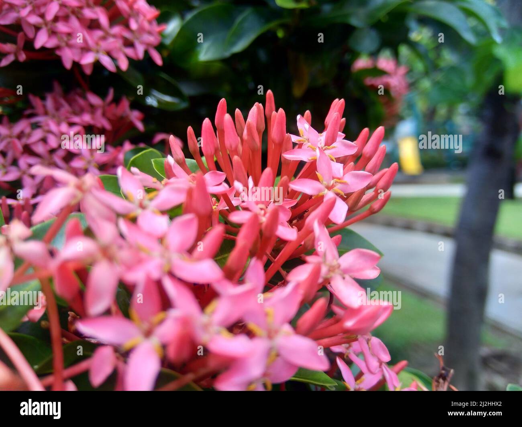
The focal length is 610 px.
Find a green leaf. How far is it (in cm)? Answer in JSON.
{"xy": [219, 32], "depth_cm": 41.1}
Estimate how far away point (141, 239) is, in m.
0.262
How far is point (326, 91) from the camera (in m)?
0.468
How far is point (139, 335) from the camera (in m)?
0.258
